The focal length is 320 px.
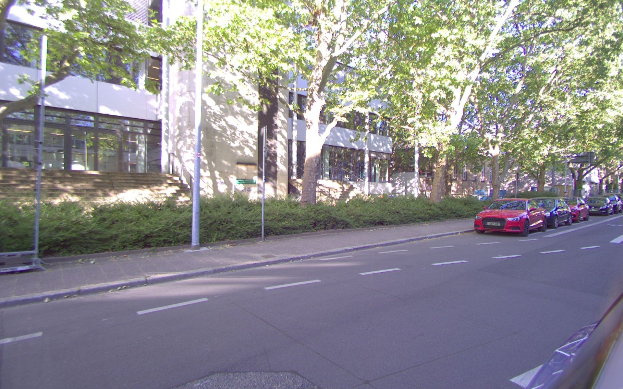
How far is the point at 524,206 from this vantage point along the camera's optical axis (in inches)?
506

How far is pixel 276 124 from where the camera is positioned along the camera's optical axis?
1939 cm

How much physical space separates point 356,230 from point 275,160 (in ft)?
29.1

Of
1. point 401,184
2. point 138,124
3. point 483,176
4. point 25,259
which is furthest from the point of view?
point 483,176

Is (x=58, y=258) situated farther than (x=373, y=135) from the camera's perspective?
No

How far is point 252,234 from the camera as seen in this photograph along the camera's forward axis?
934cm

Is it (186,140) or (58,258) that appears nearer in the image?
(58,258)

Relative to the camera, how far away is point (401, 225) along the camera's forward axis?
13.9 m

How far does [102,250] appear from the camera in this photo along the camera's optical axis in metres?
7.02

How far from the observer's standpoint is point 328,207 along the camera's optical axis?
1159 cm

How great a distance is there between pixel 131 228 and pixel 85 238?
0.90 meters

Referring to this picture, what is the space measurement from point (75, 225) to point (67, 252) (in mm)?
577

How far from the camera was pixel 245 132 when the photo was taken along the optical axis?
59.1 feet

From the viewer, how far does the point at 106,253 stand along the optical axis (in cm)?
692

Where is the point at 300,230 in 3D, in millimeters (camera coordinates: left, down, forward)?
(229, 1255, 10430)

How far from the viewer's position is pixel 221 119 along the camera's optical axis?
17.1 metres

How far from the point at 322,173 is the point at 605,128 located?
2388cm

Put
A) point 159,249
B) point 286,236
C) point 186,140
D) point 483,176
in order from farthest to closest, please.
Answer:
1. point 483,176
2. point 186,140
3. point 286,236
4. point 159,249

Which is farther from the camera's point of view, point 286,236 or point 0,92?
point 0,92

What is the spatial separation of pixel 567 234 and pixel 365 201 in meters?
7.75

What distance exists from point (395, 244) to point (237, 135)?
11142mm

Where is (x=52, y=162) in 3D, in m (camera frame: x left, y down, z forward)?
(13.18, -1.43, 16.64)

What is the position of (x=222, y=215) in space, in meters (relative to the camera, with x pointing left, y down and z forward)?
(2.51, 0.70, 9.57)
